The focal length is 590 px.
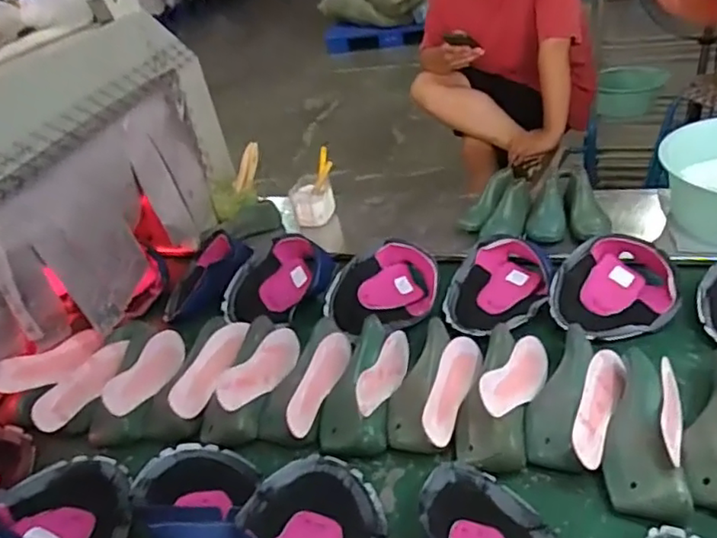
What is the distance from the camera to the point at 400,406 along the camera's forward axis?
2.723 feet

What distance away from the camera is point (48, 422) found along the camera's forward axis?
87.2cm

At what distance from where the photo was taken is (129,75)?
113.3 cm

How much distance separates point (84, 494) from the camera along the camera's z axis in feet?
2.639

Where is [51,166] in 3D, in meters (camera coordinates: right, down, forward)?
(-0.476, -0.157, 0.951)

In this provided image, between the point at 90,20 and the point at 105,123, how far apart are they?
0.185m

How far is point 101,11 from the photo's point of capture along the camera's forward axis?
1.104 meters

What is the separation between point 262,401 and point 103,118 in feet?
1.897

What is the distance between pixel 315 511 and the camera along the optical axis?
704mm

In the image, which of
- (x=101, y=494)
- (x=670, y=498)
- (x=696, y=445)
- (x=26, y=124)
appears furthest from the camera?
(x=26, y=124)

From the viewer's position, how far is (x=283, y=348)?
3.125ft

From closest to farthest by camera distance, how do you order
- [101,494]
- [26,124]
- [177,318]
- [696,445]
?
[696,445] < [101,494] < [26,124] < [177,318]

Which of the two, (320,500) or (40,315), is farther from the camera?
(40,315)

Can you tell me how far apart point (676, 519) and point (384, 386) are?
1.288 feet

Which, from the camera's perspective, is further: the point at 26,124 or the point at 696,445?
the point at 26,124

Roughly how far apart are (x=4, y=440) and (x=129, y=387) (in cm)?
22.5

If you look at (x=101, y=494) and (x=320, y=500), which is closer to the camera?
(x=320, y=500)

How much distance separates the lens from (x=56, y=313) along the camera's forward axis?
3.196 ft

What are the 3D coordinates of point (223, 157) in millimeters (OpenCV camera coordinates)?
(-314, -259, 1417)

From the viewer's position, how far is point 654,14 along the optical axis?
201.8 centimetres

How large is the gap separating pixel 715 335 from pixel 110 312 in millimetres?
969

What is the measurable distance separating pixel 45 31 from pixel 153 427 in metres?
0.665

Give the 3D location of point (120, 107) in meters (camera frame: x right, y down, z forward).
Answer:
(-0.427, -0.288, 1.101)
